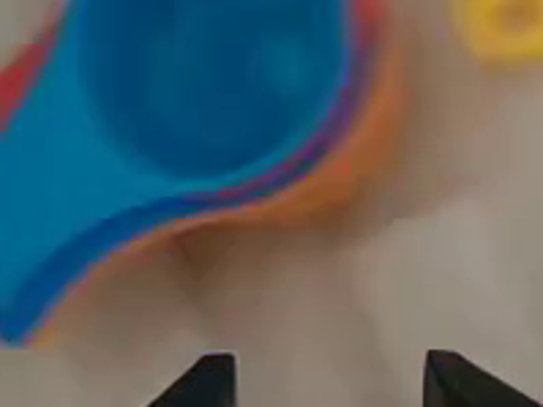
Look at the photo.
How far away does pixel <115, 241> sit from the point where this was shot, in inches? 8.8 inches
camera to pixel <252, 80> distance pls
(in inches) 9.9 inches
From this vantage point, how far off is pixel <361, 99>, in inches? 8.5 inches
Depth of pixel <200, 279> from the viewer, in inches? 10.8 inches
